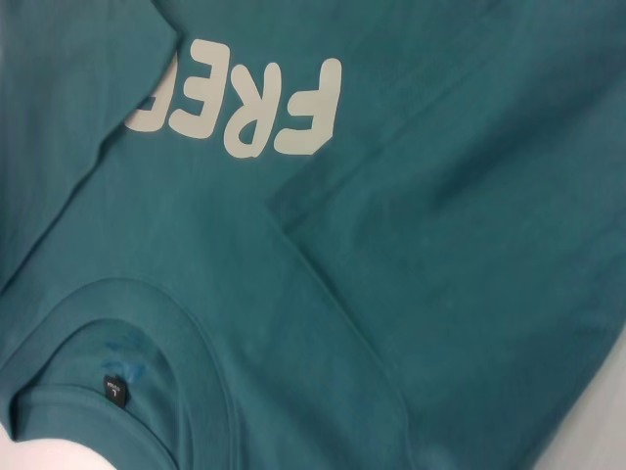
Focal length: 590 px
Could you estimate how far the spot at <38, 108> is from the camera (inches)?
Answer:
Estimated at 16.7 inches.
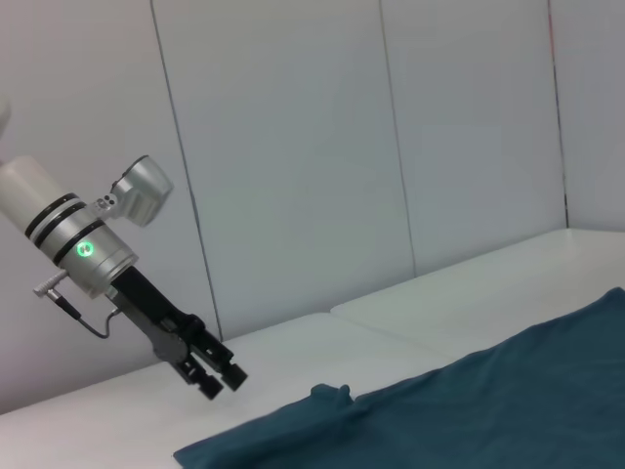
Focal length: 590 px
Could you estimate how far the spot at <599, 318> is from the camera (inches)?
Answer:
Estimated at 29.5 inches.
